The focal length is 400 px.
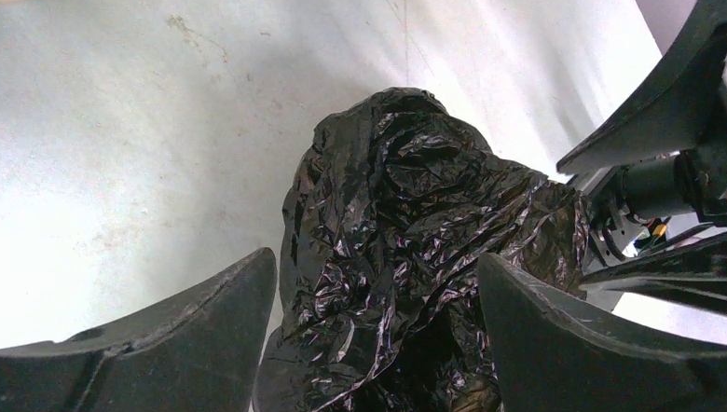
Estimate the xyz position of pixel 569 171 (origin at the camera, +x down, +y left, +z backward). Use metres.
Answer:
(-0.023, -0.135, -0.256)

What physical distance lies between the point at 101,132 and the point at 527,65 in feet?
1.274

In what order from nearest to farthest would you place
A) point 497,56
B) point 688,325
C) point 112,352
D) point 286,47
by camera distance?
point 112,352 → point 286,47 → point 497,56 → point 688,325

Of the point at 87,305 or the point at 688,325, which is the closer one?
the point at 87,305

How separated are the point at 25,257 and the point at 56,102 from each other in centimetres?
8.4

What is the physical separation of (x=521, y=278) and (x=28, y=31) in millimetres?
277

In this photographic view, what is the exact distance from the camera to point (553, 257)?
10.69 inches

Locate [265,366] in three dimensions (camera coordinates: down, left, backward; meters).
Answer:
(0.078, 0.047, -0.193)

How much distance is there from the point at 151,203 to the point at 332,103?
14.2 cm

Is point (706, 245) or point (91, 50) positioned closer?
point (706, 245)

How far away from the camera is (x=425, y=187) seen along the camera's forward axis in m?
0.256

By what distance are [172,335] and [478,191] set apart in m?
0.214

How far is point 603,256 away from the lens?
40.3 cm

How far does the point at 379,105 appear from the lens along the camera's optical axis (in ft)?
0.778

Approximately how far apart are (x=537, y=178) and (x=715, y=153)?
0.093 m

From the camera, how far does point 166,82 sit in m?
0.251

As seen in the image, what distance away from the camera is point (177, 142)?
0.247 m

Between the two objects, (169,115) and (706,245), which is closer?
(706,245)

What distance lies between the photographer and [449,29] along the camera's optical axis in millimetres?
375

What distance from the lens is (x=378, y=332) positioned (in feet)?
0.636

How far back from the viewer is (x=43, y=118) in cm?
21.9

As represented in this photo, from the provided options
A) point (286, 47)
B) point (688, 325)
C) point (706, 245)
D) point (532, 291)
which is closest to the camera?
point (532, 291)

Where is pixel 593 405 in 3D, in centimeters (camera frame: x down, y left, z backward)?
(3.5, -4.0, -6.7)
